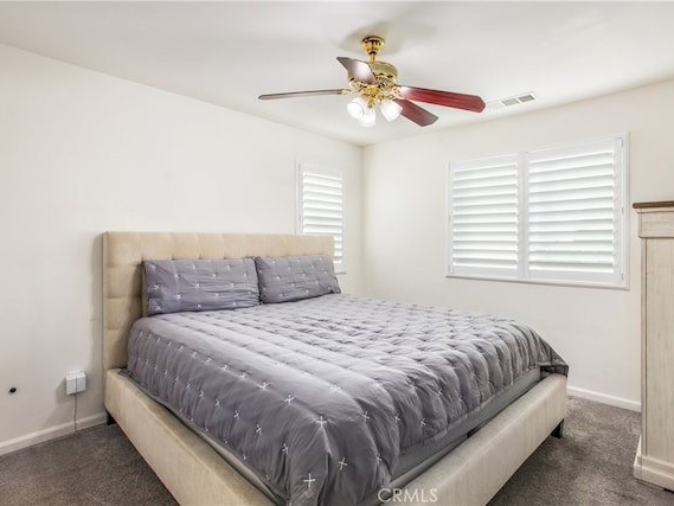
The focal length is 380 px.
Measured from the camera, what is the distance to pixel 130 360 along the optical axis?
2.54 m

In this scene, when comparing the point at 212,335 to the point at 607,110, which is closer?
the point at 212,335

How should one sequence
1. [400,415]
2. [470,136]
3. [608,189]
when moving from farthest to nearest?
[470,136] → [608,189] → [400,415]

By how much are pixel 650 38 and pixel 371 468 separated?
9.15ft

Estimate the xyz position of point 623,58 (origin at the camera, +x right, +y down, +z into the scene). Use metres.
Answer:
(1.87, -1.27, 2.40)

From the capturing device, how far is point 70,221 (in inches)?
104

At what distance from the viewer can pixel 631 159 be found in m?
2.87

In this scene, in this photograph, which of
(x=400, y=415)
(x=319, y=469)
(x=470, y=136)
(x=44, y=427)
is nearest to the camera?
(x=319, y=469)

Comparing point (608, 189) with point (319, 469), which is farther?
point (608, 189)

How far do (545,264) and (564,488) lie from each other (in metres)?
1.92

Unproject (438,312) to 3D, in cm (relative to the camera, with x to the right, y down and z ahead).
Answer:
(75, 43, 273)

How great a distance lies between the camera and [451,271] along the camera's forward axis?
157 inches

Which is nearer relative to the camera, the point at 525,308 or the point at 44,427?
the point at 44,427

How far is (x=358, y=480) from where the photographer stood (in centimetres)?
117

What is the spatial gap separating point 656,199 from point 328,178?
3.03 m

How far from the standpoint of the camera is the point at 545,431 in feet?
7.09

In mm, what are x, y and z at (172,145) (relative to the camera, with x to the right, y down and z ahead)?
(-1357, -891, 3149)

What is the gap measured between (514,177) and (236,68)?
8.53 ft

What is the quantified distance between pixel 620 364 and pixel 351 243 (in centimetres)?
291

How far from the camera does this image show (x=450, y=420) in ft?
5.17

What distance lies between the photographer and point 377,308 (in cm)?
293

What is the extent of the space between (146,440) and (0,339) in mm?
1199

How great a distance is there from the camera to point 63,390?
2.59 m
